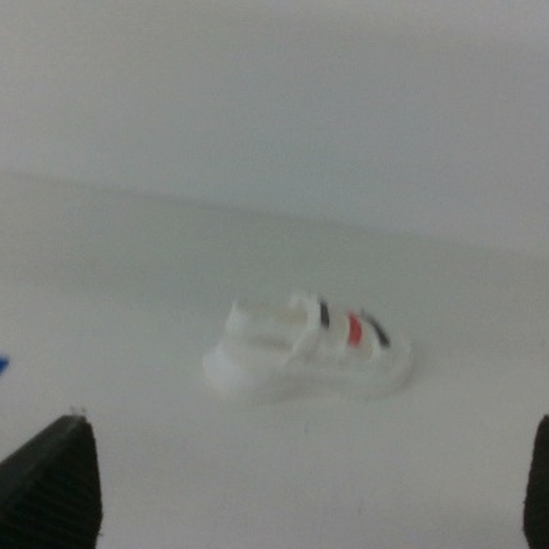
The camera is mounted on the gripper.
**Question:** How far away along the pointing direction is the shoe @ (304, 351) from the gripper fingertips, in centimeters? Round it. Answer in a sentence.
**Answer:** Ignoring sideways offset, the shoe @ (304, 351) is ahead of the fingertips along the tool axis by 28 cm.

